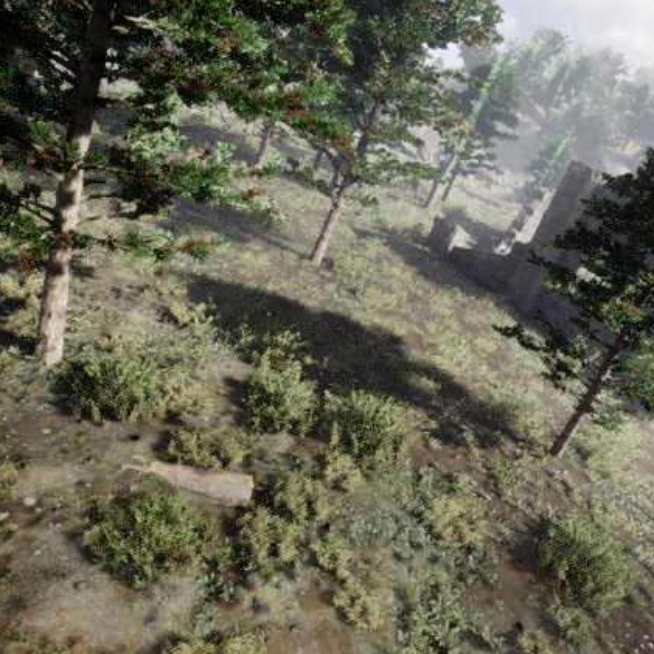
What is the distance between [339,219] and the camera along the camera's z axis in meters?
24.0

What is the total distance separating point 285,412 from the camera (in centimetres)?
934

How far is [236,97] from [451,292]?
14104mm

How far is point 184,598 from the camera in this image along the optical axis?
225 inches

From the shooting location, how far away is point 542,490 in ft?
33.0

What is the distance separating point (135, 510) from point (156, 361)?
366cm

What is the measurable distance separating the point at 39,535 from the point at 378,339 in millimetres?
9574

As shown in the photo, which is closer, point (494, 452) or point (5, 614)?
point (5, 614)

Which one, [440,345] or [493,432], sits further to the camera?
[440,345]

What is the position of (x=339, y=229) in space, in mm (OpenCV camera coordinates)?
(623, -4222, 22052)

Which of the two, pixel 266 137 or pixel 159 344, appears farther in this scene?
pixel 266 137

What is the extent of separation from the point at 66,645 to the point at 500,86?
35.4 meters

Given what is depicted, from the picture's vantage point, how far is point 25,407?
7679 mm

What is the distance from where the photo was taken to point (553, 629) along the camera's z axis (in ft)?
22.9

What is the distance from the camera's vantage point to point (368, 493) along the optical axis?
8.15m

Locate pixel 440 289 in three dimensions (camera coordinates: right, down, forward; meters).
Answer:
(4.43, -1.41, 19.02)

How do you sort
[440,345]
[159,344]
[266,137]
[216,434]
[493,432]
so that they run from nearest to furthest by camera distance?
1. [216,434]
2. [159,344]
3. [493,432]
4. [440,345]
5. [266,137]

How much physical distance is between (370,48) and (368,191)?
14.8 metres

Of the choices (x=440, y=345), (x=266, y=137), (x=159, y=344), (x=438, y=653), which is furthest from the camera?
(x=266, y=137)

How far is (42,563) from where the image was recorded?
552cm

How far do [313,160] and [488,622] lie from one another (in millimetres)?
31191

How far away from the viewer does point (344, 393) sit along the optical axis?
9.99 metres

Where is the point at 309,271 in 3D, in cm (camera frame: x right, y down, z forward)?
(-51, -184, 1693)
